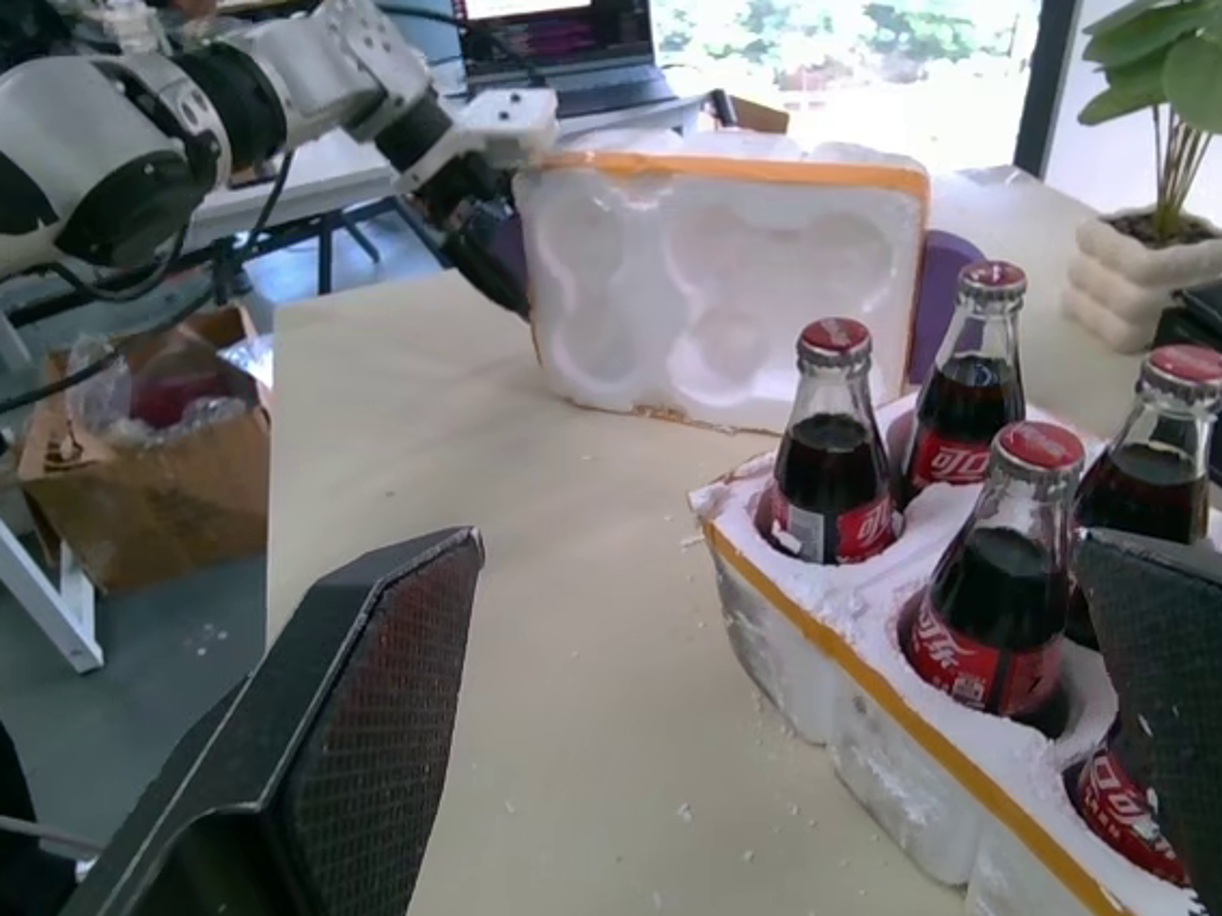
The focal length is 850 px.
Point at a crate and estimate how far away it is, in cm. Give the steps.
Position in the image: (710, 289)
Edge pixels: (527, 249), (911, 304)
Span in the image = sqrt((911 - 527)^2 + (304 - 249)^2) = 388 px
Physical span: about 24.1 cm
Depth = focal length * physical span / span in the image = 850 * 24.1 / 388 = 52.8 cm
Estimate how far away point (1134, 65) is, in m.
0.564
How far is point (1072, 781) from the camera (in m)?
0.277
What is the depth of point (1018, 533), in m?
0.268
